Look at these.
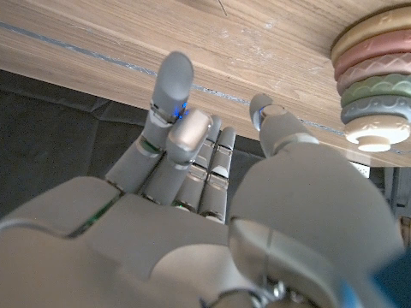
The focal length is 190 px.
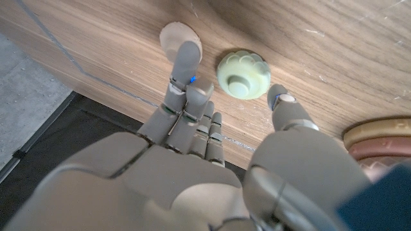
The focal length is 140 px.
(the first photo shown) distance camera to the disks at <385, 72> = 19.3 cm
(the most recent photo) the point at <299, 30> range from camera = 11.9 cm
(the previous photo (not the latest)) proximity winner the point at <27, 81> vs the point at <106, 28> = The point at <106, 28>
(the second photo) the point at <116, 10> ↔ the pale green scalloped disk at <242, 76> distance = 16.6 cm
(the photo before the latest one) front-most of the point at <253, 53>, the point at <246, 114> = The point at <253, 53>
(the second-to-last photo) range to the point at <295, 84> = 33.0 cm
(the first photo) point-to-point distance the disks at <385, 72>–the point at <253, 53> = 14.5 cm
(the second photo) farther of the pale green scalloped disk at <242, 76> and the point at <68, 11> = The point at <68, 11>
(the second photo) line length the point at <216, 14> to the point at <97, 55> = 26.4 cm
